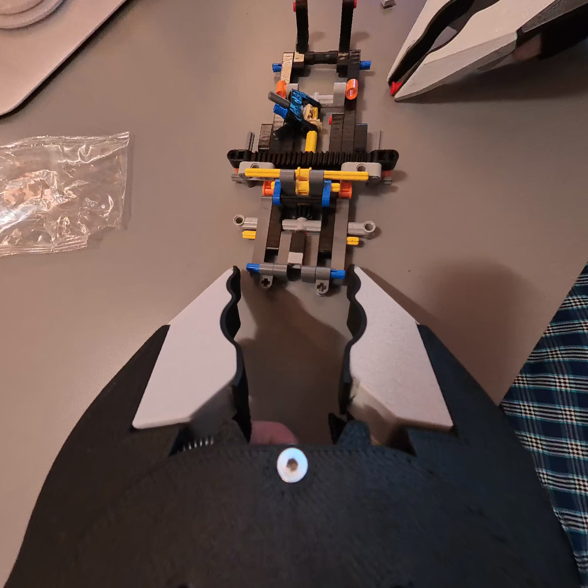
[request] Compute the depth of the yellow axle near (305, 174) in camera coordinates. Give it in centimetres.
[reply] About 14.2 centimetres.
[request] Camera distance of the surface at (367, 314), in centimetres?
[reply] 9.5 centimetres, roughly.
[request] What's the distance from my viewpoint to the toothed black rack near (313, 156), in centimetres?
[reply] Estimated at 15.3 centimetres.
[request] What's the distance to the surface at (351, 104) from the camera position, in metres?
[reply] 0.170 metres from the camera.
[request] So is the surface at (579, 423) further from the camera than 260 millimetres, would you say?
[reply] Nope.
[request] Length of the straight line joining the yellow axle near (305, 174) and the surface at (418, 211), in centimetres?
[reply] About 7.7 centimetres, straight-line.
